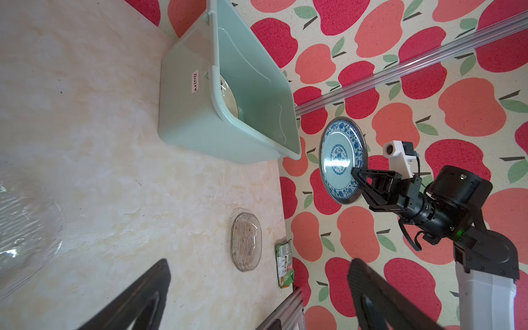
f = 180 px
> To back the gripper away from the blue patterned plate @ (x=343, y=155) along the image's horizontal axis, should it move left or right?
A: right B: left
B
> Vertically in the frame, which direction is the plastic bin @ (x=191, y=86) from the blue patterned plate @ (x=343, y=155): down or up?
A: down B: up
B
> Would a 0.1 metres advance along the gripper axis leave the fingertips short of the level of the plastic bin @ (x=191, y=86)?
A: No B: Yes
B
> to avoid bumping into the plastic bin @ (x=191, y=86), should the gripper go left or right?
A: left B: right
B
